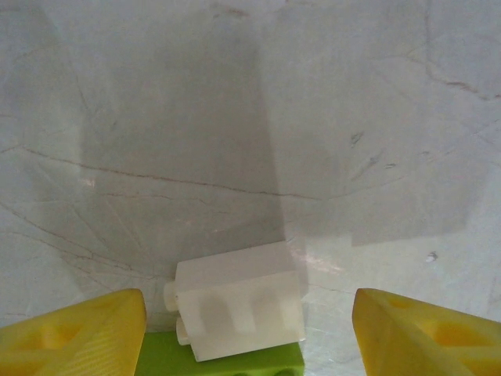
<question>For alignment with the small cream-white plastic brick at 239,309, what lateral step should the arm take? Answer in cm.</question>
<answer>left by 0.3 centimeters</answer>
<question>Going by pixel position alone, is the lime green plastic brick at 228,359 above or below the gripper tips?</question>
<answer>below</answer>
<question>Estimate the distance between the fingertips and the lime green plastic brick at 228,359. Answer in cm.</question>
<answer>approximately 2.7 centimeters</answer>
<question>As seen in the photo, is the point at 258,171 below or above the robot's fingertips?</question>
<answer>above</answer>
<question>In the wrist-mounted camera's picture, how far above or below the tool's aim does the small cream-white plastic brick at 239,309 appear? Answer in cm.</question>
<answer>down by 0.3 centimeters</answer>
